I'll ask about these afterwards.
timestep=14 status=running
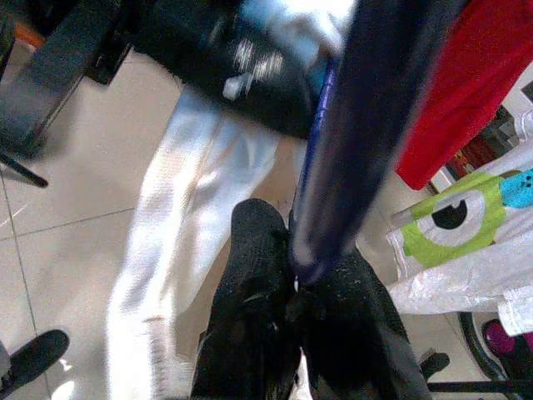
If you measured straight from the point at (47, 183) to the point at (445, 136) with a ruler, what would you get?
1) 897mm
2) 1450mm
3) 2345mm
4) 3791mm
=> 1
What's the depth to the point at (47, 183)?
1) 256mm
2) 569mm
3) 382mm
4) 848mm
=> 4
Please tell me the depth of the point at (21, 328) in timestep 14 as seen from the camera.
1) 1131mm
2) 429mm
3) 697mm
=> 3
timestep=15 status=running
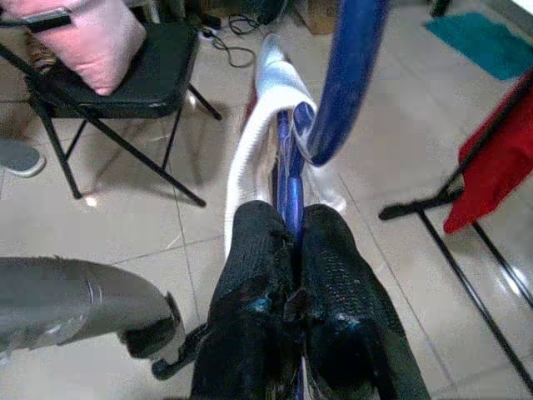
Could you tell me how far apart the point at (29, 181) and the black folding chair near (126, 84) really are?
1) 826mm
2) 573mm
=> 2
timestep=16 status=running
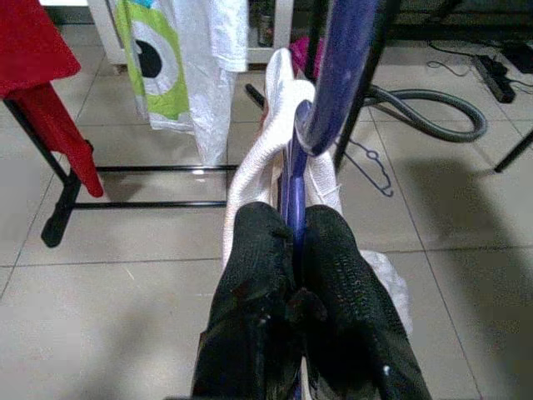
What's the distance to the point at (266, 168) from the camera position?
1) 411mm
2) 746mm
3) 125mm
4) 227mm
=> 3
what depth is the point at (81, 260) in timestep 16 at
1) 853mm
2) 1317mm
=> 1
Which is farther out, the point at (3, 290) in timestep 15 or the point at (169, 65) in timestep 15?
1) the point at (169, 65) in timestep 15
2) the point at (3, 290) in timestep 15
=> 1
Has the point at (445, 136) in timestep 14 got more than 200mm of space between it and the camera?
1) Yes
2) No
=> 1
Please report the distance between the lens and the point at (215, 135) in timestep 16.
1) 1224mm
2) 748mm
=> 2
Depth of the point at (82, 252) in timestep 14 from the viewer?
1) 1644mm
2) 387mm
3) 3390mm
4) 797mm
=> 4
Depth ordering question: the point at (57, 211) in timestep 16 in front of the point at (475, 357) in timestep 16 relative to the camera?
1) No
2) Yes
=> 1
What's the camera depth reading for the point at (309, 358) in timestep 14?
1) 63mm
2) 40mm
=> 1
